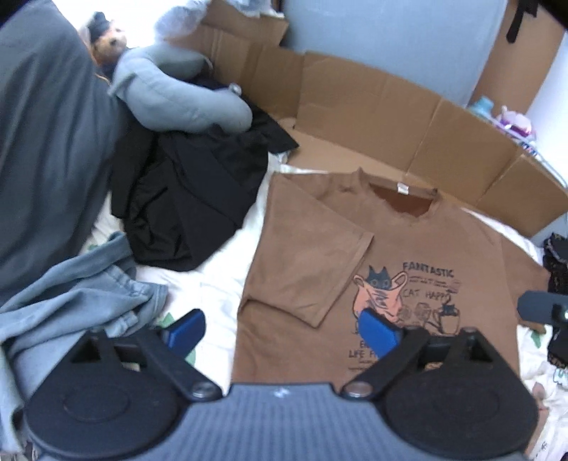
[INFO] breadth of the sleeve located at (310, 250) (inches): 6.2
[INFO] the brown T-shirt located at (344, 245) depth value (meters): 0.422
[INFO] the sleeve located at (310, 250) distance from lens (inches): 16.0
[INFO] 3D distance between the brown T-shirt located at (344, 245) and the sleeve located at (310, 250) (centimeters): 5.9
